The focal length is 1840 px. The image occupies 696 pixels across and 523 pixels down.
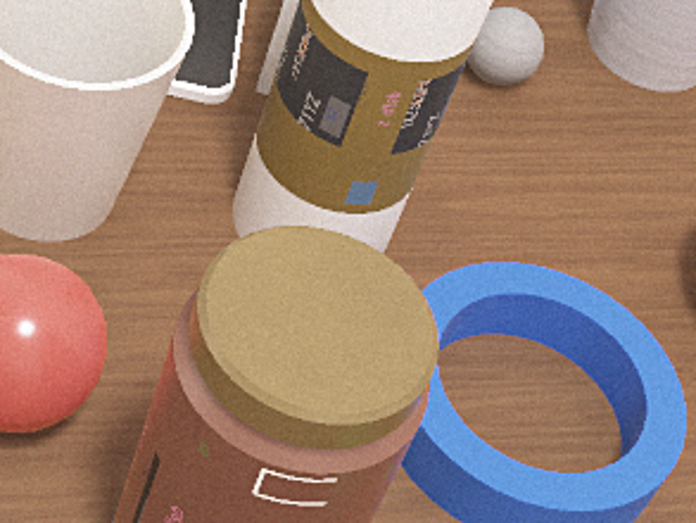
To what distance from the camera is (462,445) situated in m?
0.613

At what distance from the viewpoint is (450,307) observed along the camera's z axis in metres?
0.651

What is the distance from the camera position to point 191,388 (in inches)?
18.97

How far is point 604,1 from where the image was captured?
784 millimetres

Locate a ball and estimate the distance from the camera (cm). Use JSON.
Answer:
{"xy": [17, 343], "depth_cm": 55.8}

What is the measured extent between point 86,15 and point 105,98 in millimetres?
73

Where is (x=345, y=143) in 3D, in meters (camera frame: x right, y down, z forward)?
(-0.001, -0.040, 0.619)

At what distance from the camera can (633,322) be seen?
67.1cm

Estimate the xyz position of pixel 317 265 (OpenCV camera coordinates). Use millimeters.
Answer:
(-8, 1, 496)

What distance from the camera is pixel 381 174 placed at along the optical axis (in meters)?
0.632

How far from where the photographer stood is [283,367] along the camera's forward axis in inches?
18.53

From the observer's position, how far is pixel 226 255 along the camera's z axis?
0.490m
